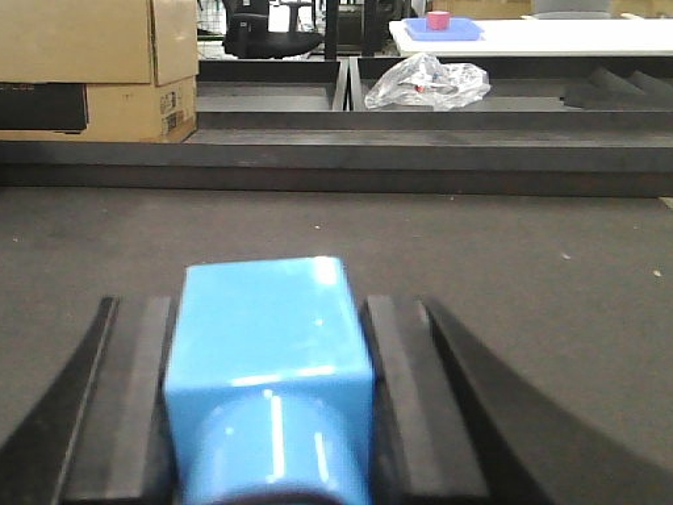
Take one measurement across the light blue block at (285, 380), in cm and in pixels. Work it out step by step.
Real span ~ 2.8 cm
Edges: (164, 380), (373, 380)
Apparent span = 373 - 164 = 209 px
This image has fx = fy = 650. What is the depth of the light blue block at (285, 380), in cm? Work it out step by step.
Distance from the camera = focal length * real span / apparent span = 650 * 2.8 / 209 = 8.7 cm
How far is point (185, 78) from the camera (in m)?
1.10
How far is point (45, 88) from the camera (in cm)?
97.0
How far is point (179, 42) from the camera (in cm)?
104.6
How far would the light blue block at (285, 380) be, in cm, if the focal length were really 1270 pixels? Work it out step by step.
Distance from the camera = focal length * real span / apparent span = 1270 * 2.8 / 209 = 17.0 cm
